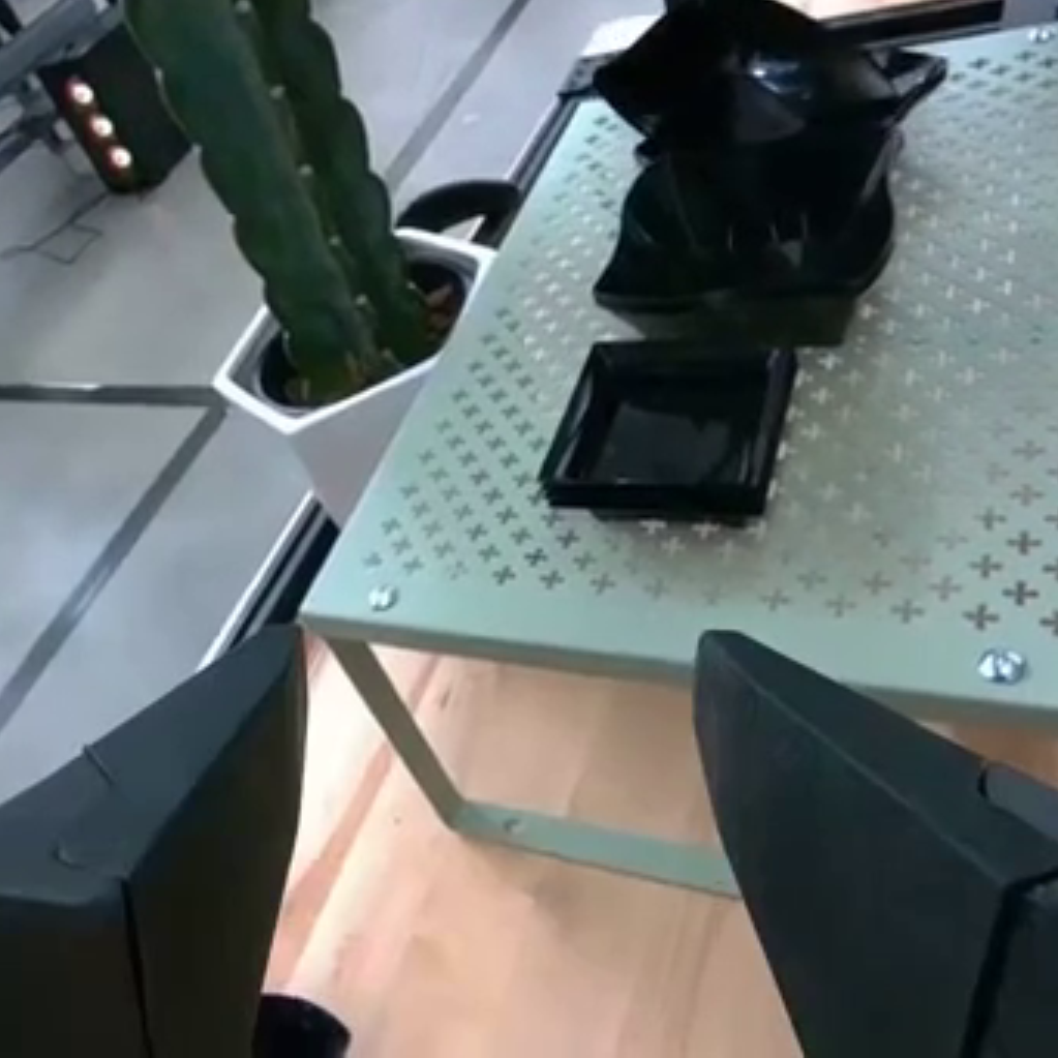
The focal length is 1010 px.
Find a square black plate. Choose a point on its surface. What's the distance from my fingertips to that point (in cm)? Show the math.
Where the fingertips would meet: pixel (518, 684), depth ~ 11.0 cm
Square black plate: pixel (662, 451), depth ~ 29.3 cm
Forward = object depth - fingertip depth = 29.3 - 11.0 = 18.3 cm
Right of the fingertips ~ 5.9 cm
Down from the fingertips ~ -3.6 cm
Straight-line distance = sqrt(forward**2 + right**2 + down**2) = sqrt(18.3**2 + 5.9**2 + (-3.6)**2) = 19.6 cm
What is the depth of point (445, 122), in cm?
294.7
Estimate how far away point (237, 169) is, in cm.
39.9
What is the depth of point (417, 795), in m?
0.441
